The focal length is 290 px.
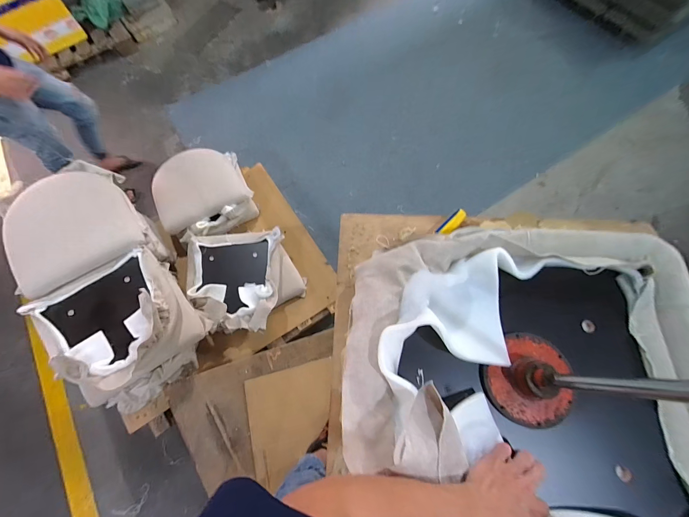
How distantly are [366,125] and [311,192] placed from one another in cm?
60.6

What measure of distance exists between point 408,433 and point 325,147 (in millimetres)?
1977

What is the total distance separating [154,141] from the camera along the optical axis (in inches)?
79.88

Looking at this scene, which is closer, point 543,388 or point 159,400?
point 543,388

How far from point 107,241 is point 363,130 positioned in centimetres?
159.7

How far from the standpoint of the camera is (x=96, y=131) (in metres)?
1.559

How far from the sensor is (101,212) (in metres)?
1.178

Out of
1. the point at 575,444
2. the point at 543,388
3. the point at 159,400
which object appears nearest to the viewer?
the point at 543,388

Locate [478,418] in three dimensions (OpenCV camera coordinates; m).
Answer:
(0.203, 0.242, 0.442)

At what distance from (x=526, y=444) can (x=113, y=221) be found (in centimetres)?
154.8

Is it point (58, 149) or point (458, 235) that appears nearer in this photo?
point (458, 235)

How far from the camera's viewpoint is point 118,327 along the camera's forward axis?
1081 mm

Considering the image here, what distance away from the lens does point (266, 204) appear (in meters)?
1.749

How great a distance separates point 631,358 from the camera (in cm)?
51.1

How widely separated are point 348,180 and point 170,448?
1.774m

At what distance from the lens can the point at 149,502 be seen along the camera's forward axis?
135.6cm

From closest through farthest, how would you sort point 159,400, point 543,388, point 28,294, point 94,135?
point 543,388, point 28,294, point 159,400, point 94,135

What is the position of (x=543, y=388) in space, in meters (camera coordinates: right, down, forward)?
(0.293, 0.190, 0.429)

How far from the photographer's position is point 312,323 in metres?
1.533

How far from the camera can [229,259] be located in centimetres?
150.5

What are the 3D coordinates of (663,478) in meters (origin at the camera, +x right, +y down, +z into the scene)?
(0.496, 0.342, 0.454)

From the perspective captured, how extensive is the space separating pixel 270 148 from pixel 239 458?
1.833 m

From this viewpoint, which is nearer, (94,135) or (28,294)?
(28,294)
